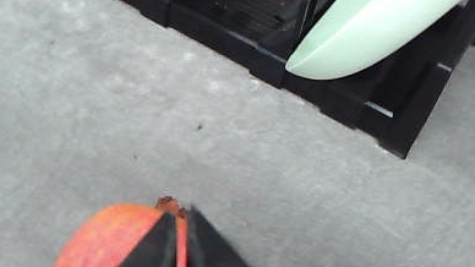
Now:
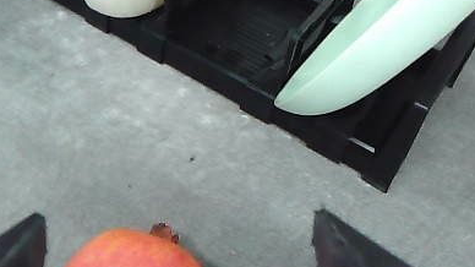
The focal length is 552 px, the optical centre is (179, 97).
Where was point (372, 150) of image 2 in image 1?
[390, 114]
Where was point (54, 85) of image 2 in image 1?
[55, 52]
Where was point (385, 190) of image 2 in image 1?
[403, 156]
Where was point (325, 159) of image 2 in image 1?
[339, 125]
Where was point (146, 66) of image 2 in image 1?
[150, 30]
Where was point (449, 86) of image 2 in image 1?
[473, 44]
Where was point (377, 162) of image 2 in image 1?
[396, 127]
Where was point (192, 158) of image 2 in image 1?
[200, 126]
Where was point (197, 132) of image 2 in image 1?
[205, 99]
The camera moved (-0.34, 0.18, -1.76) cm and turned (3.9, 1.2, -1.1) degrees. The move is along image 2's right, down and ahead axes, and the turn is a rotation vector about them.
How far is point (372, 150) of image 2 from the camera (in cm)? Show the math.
Same point in image 1: (390, 114)
Lens distortion: small
With the camera's turn undone = (390, 114) rotated by (-3.9, -1.2, 1.1) degrees = (377, 155)
Shift in x = 377 - 372 = 5 px, too small to triangulate
Depth: about 33.1 cm
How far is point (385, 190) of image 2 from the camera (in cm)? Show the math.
Same point in image 1: (403, 156)
Lens distortion: small
With the camera's turn undone = (403, 156) rotated by (-3.9, -1.2, 1.1) degrees = (390, 198)
Shift in y = 198 - 190 = 8 px, too small to triangulate
Depth: about 33.7 cm
